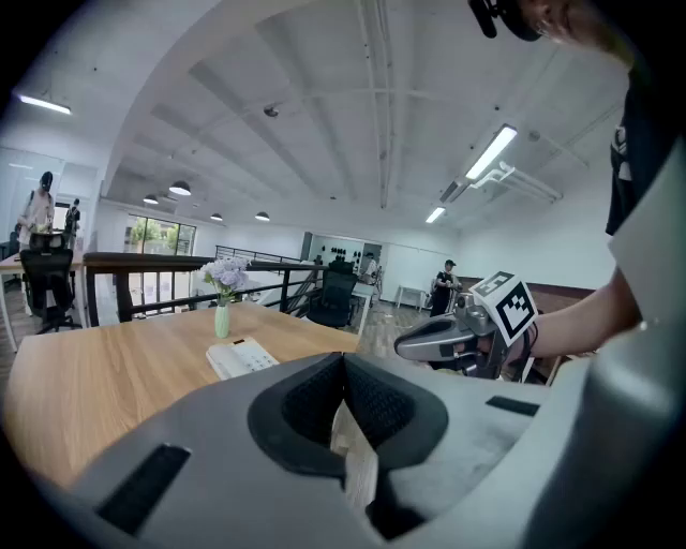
How far is point (455, 217) from me, looking through this camera? roughly 442 centimetres
How far into the scene is the telephone seen at (241, 356), counting from the camera? roughly 39 centimetres
Using depth, how far is point (341, 196) from the telephone seen at (241, 356)? roughly 569 centimetres
Where along the depth axis is point (436, 231), counting from the camera? roughly 527 centimetres
Distance of point (349, 191) from the lens? roughly 479 centimetres
